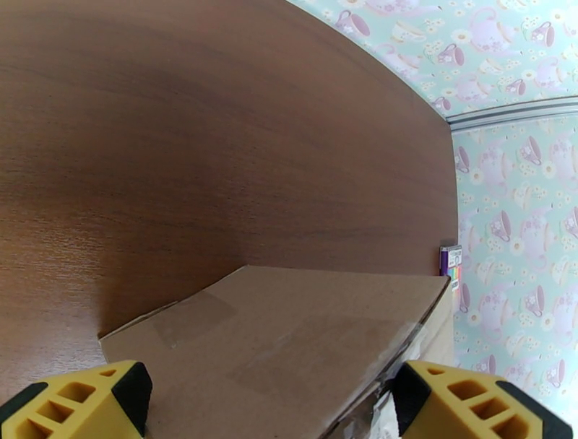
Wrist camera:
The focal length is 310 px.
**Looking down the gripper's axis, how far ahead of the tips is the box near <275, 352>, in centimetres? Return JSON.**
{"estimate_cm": 2.0}

